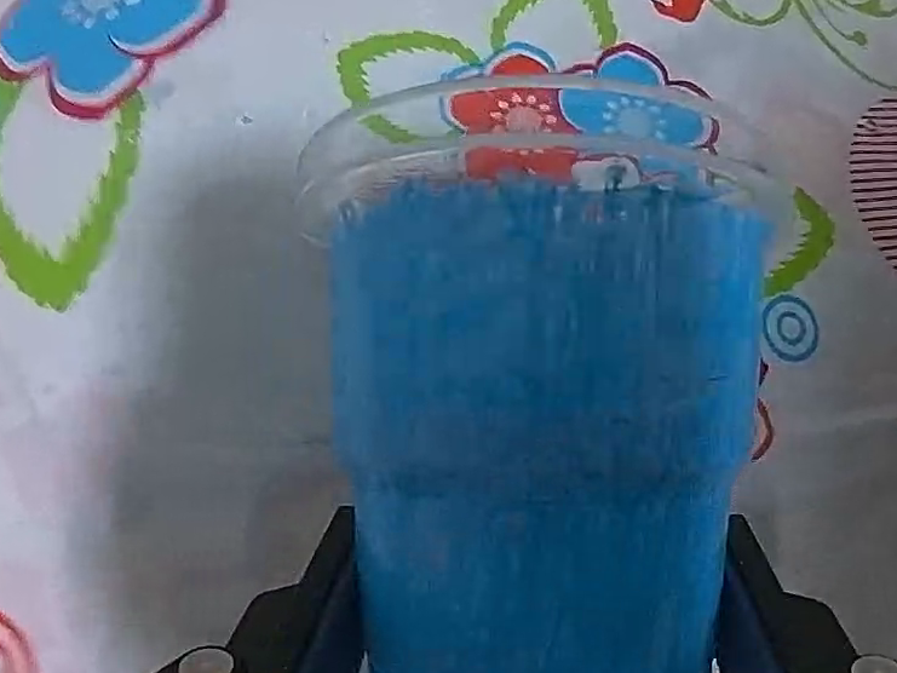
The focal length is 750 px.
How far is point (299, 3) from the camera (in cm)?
18.6
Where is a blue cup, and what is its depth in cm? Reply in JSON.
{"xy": [544, 444], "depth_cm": 8.6}
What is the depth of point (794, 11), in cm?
19.4
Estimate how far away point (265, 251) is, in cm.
16.9
